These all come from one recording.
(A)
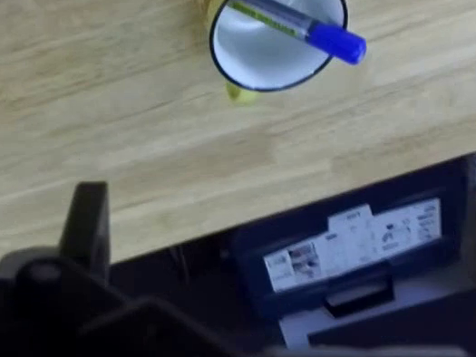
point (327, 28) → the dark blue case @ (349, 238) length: 27 inches
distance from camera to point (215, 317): 48 inches
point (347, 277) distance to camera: 46 inches
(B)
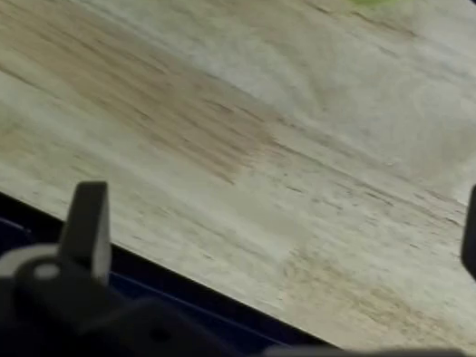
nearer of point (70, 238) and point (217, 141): point (70, 238)
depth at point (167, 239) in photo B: 15 inches
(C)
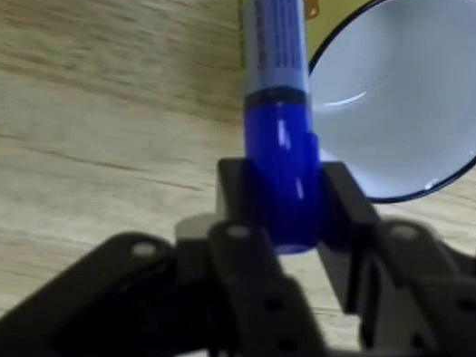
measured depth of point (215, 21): 13 inches
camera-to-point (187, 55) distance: 13 inches
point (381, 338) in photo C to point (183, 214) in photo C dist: 10 inches
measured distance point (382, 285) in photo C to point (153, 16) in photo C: 9 inches
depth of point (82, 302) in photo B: 4 inches
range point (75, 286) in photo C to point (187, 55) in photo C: 9 inches
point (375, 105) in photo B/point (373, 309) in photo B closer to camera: point (375, 105) in photo B
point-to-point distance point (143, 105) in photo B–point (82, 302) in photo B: 10 inches
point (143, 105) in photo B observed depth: 13 inches
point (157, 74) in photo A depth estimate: 22 inches
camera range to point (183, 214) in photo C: 15 inches
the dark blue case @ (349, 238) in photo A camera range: 44 inches
